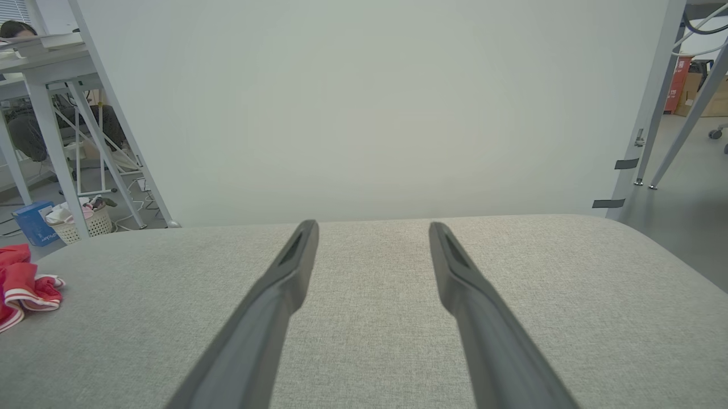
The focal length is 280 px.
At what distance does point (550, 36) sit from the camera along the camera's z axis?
492 mm

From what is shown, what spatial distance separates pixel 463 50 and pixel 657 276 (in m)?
0.460

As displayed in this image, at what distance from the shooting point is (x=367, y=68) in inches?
22.32

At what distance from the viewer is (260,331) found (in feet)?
0.221

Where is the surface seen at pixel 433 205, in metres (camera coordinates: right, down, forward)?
(0.174, 0.005, 0.685)

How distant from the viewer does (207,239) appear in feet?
1.603

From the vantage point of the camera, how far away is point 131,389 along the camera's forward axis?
246 mm

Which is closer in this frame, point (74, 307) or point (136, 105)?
point (74, 307)

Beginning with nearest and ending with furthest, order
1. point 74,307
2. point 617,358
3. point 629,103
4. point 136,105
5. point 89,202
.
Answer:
point 617,358 < point 74,307 < point 629,103 < point 136,105 < point 89,202

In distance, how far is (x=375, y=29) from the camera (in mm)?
533

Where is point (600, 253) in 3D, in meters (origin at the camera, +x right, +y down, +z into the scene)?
(0.315, 0.066, 0.361)

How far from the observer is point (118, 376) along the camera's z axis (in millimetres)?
258

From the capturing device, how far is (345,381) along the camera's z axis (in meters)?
0.235

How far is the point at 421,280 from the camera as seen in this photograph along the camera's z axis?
33.6 cm

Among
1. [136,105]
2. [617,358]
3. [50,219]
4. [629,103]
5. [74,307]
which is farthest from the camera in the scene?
[50,219]

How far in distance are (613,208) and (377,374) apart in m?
0.693

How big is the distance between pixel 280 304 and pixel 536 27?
0.633 meters

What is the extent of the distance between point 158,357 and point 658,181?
1830 millimetres

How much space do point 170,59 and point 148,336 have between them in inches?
24.07

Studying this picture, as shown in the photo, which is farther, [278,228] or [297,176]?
[297,176]

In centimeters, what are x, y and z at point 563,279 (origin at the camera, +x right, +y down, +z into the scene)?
(23.4, 8.8, 32.0)

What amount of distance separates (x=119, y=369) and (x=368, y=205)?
1.780 ft

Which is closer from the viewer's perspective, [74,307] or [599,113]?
[74,307]
